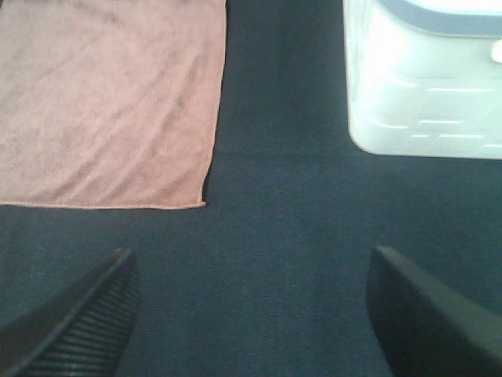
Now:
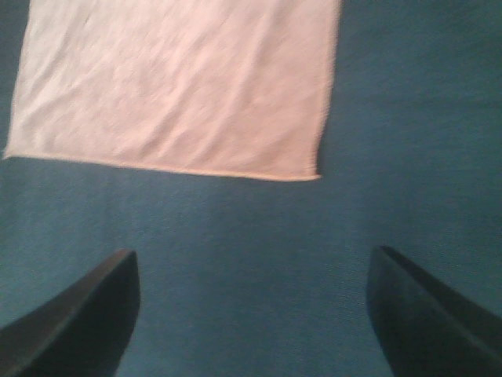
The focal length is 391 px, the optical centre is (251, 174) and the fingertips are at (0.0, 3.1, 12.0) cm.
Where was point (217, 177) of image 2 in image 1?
[124, 209]
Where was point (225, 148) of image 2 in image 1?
[132, 188]
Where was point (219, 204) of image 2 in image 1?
[122, 232]
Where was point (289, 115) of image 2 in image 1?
[184, 164]
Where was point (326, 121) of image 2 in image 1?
[210, 167]
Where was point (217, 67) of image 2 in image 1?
[131, 131]
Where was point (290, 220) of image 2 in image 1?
[181, 239]
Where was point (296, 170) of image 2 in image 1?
[188, 200]
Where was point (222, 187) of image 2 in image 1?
[126, 218]
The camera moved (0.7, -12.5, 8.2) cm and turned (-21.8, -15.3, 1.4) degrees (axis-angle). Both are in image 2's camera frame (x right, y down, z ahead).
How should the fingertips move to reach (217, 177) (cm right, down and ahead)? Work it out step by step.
Match in image 1: (124, 209)
Lens distortion: small
Without the rotation = (124, 209) rotated by (21.8, 15.3, -1.4) degrees = (230, 60)
Parallax in y = 60 - 177 = -117 px
Pixels from centre = 60 - 174 = -114 px
Depth = (focal length * move down - pixels from centre * move ahead) / parallax = (391 * (-12.5) - (-114) * 8.2) / (-117) = (-4887.5 - (-934.8)) / (-117) = -3952.7 / (-117) = 33.8 cm
Right of the camera = (x - centre x) * depth / focal length = (217 - 251) * 33.8 / 391 = -2.9 cm
Down from the camera = (y - centre y) * depth / focal length = (177 - 174) * 33.8 / 391 = 0.3 cm
Offset = (right, down, depth) - fingertips = (-2.9, 0.3, 33.8) - (0.0, 3.1, 12.0) = (-2.9, -2.8, 21.8) cm
Between the fingers? no
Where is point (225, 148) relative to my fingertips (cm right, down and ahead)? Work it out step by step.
Match in image 1: (132, 188)
Lens distortion: small
Without the rotation = (132, 188) rotated by (21.8, 15.3, -1.4) degrees = (236, 37)
Parallax in y = 37 - 148 = -111 px
Pixels from centre = 37 - 174 = -137 px
Depth = (focal length * move down - pixels from centre * move ahead) / parallax = (391 * (-12.5) - (-137) * 8.2) / (-111) = (-4887.5 - (-1123.4)) / (-111) = -3764.1 / (-111) = 33.9 cm
Right of the camera = (x - centre x) * depth / focal length = (225 - 251) * 33.9 / 391 = -2.3 cm
Down from the camera = (y - centre y) * depth / focal length = (148 - 174) * 33.9 / 391 = -2.3 cm
Offset = (right, down, depth) - fingertips = (-2.3, -2.3, 33.9) - (0.0, 3.1, 12.0) = (-2.3, -5.4, 21.9) cm
Between the fingers? no
